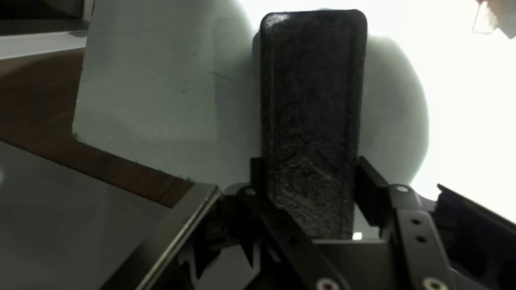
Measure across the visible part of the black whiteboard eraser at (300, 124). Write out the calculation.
Actual span ≈ 5.0 cm
Endpoints: (261, 124), (360, 124)
Apparent span = 360 - 261 = 99 px
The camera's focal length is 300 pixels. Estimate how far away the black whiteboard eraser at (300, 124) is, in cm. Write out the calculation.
Distance = focal length * actual span / apparent span = 300 * 5.0 / 99 = 15.2 cm
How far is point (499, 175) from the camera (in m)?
0.159
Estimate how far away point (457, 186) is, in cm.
16.5
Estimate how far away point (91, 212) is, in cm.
35.3
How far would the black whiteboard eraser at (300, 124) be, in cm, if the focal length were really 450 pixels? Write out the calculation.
Distance = focal length * actual span / apparent span = 450 * 5.0 / 99 = 22.7 cm
